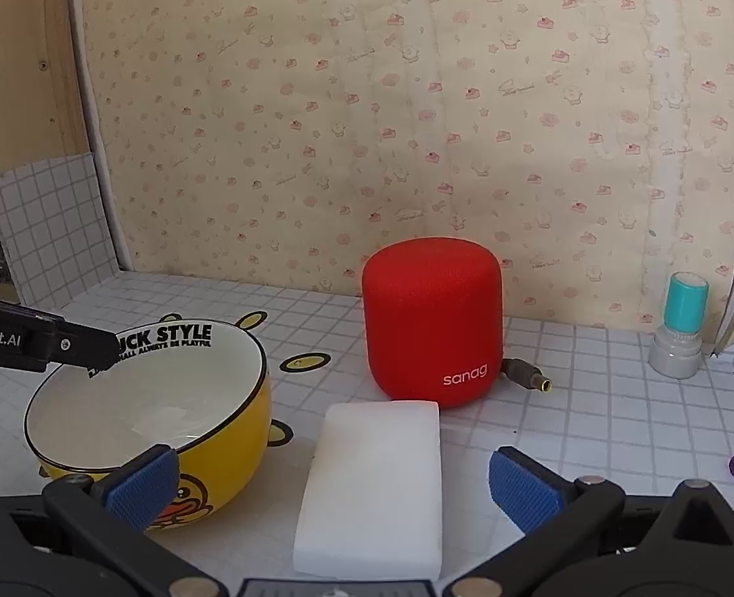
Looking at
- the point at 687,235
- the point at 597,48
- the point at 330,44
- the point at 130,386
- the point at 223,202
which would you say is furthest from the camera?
the point at 223,202

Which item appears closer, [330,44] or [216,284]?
[330,44]

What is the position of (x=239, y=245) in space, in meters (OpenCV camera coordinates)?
(-0.119, -0.051, 0.440)

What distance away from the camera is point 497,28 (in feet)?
0.88

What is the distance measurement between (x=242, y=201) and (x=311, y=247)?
0.253ft

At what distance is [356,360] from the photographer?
0.32 metres

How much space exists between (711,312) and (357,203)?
28.1 centimetres

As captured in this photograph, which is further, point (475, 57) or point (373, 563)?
point (475, 57)

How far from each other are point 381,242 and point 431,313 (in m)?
0.15

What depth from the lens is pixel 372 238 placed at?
1.246ft

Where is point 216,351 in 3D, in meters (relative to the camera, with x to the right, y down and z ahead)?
(-0.074, 0.025, 0.229)

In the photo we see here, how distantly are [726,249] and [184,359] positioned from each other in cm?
34.9

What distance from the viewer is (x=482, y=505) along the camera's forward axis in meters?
0.20

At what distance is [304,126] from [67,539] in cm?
33.9

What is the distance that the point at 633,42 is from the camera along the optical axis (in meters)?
0.23

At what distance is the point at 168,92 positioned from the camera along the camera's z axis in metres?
0.38

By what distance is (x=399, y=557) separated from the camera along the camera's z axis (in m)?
0.16

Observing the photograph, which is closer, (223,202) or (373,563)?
(373,563)

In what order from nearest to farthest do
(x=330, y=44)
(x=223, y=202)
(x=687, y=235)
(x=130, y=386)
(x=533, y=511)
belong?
(x=533, y=511) < (x=130, y=386) < (x=687, y=235) < (x=330, y=44) < (x=223, y=202)

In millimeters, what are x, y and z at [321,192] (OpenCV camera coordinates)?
(-36, -86, 381)

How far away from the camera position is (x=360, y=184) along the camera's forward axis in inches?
14.27

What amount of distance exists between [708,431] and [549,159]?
19.6 centimetres

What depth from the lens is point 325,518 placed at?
17.6 cm
